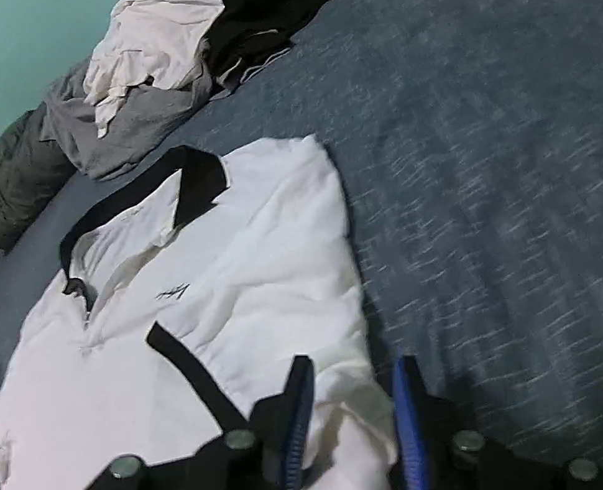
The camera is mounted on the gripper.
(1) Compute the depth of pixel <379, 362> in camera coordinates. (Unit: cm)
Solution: 16.2
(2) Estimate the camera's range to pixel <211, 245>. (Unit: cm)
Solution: 26.8
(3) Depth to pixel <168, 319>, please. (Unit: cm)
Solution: 24.6
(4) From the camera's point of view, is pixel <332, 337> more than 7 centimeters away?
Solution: Yes.
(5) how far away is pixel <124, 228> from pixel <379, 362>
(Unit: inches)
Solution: 13.4
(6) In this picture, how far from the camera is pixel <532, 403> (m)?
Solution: 0.114
